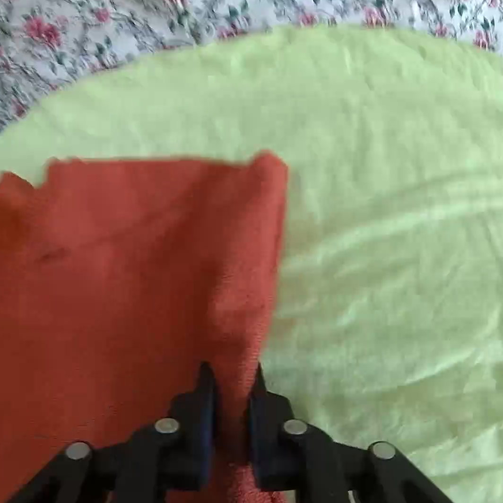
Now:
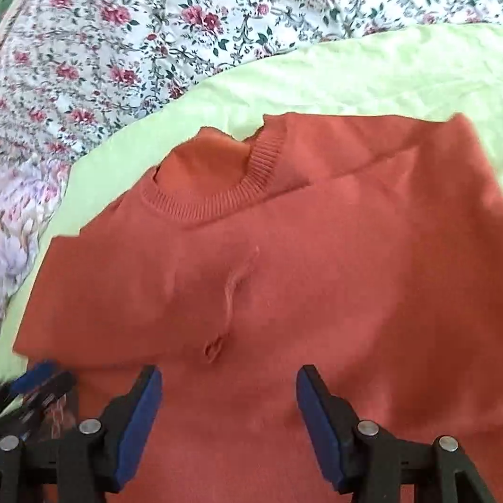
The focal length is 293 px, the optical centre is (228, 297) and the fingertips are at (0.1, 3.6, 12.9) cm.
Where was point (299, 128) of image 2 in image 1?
[75, 181]
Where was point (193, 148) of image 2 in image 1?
out of view
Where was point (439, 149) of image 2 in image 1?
[214, 209]
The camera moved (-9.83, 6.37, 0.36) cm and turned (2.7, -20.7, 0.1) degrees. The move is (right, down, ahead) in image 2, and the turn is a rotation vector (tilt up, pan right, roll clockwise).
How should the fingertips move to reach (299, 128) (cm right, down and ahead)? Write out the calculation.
In image 1: (75, 181)
Lens distortion: too large to triangulate
Depth by eye ≈ 20.6 cm
Right of the camera ≈ 5.8 cm
Down from the camera ≈ -13.8 cm
From the fingertips = (right, down, depth) − fingertips = (5.8, -13.8, 20.6) − (0.1, 3.6, 12.9) = (5.7, -17.4, 7.7) cm
Between the fingers? no
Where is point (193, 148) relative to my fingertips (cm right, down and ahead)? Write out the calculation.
In image 1: out of view, so can't triangulate
Depth by eye ≈ 25.2 cm
Right of the camera ≈ -3.4 cm
Down from the camera ≈ -14.2 cm
From the fingertips = (right, down, depth) − fingertips = (-3.4, -14.2, 25.2) − (0.1, 3.6, 12.9) = (-3.5, -17.8, 12.3) cm
Between the fingers? no
